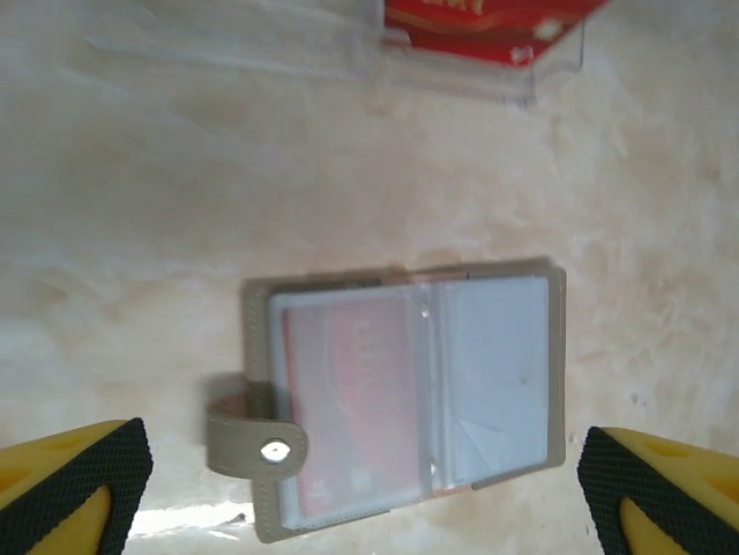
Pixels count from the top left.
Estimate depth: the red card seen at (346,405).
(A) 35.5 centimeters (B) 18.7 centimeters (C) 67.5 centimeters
B
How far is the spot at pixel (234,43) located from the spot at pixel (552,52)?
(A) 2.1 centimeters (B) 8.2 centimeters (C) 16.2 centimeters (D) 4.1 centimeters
C
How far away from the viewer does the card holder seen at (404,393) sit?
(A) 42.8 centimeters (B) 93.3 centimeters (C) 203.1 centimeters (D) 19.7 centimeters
D
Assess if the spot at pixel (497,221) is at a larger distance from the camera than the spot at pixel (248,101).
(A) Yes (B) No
A
